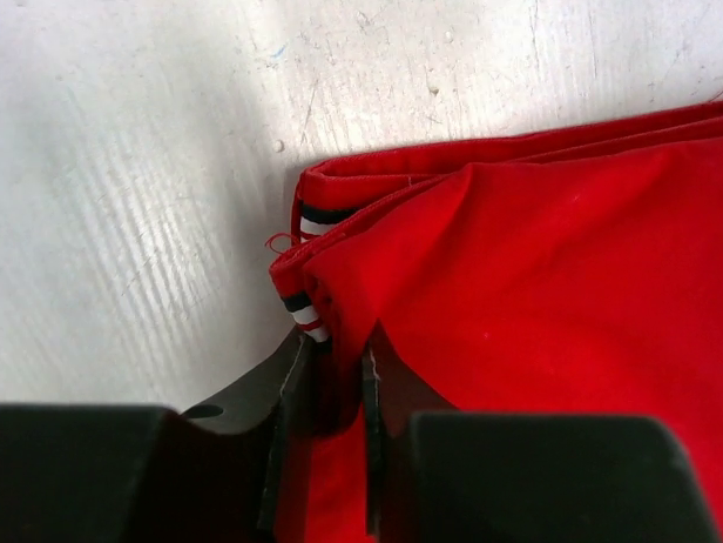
3D distance between the red cloth near <335, 364> and point <566, 225>: 3.2 inches
d(point <4, 46>, point <387, 413>): 5.7 inches
the red cloth near <335, 364> range from camera: 4.8 inches
depth to point <387, 413>: 2.9 inches
depth reading for point <398, 380>: 3.6 inches
